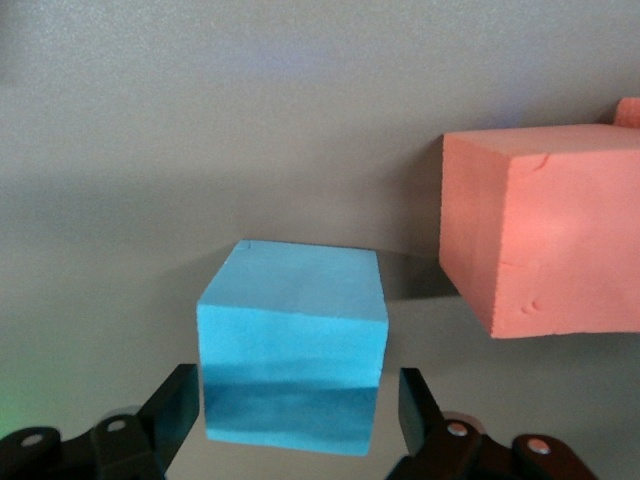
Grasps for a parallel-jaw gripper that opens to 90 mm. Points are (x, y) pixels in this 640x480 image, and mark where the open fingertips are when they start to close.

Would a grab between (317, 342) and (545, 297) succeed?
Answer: No

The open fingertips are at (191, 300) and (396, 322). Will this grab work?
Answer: Yes

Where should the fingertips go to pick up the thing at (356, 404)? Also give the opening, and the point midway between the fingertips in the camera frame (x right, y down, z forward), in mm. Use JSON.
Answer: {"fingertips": [[191, 326], [396, 341]], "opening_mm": 82, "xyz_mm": [-11, 36, 155]}

